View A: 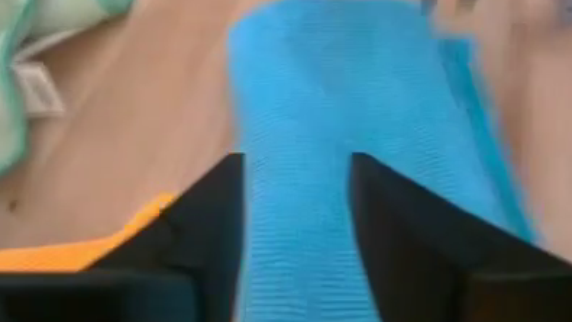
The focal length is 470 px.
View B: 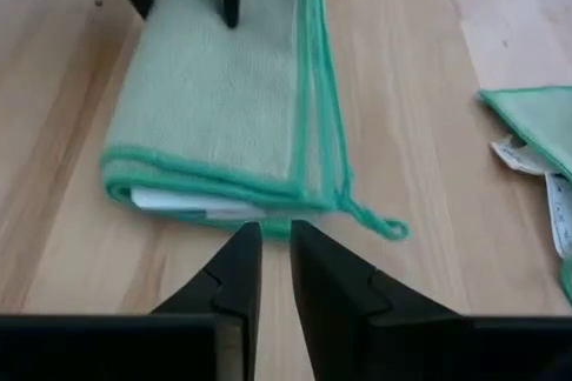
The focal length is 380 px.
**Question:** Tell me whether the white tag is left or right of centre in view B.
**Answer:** right

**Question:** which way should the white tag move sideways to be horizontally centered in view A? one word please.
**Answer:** right

